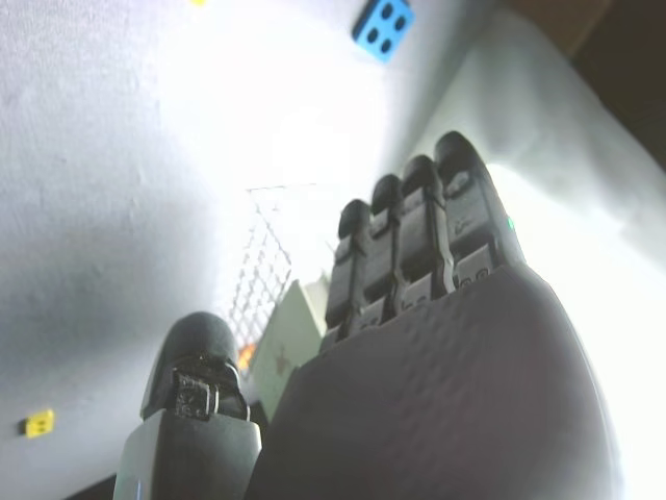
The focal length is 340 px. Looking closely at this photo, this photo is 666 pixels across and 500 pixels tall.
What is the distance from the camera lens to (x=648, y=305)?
253 mm

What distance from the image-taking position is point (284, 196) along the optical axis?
1.116ft

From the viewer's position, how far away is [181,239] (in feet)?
1.003

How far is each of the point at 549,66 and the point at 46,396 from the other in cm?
61.4

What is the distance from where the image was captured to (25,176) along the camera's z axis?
198mm

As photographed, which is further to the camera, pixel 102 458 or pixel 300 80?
pixel 102 458

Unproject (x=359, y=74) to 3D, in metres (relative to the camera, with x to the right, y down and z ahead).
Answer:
(0.006, -0.157, 0.288)

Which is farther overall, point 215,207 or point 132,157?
point 215,207

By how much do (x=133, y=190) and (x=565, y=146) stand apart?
35.0 cm

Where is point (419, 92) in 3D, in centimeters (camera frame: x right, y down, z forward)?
(6.9, -17.1, 34.5)

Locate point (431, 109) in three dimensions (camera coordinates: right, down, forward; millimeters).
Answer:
(87, -166, 374)

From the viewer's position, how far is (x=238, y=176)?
0.956 ft

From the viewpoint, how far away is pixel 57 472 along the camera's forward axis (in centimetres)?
51.0

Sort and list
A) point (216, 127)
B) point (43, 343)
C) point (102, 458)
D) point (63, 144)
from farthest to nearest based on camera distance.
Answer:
1. point (102, 458)
2. point (43, 343)
3. point (216, 127)
4. point (63, 144)

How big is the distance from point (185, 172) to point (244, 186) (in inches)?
2.10

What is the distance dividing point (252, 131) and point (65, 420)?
442mm

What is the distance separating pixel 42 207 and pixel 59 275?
0.230ft

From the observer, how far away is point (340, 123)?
315 millimetres

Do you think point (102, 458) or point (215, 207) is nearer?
point (215, 207)

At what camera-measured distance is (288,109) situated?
27.1 centimetres

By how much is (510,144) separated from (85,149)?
332 mm

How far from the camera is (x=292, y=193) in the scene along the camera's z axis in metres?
0.342

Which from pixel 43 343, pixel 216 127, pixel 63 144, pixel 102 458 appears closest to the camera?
pixel 63 144
